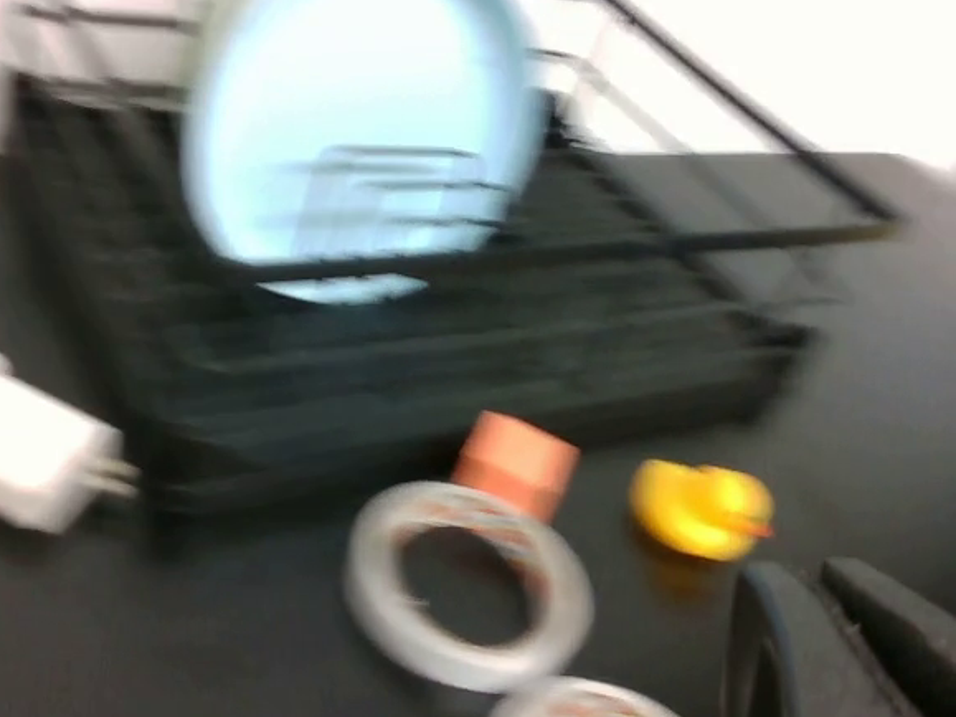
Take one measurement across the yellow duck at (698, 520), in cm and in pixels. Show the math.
Actual span: about 4.6 cm
Edge pixels: (693, 554), (708, 466)
Apparent span = sqrt((708 - 693)^2 + (554 - 466)^2) = 89 px
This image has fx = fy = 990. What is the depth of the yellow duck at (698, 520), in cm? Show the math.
Distance from the camera = focal length * actual span / apparent span = 990 * 4.6 / 89 = 51.2 cm
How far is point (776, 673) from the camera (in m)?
0.091
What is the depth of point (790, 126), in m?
0.999
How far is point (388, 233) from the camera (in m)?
0.582
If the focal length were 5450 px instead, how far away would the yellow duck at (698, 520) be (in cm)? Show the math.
Distance from the camera = focal length * actual span / apparent span = 5450 * 4.6 / 89 = 281.7 cm
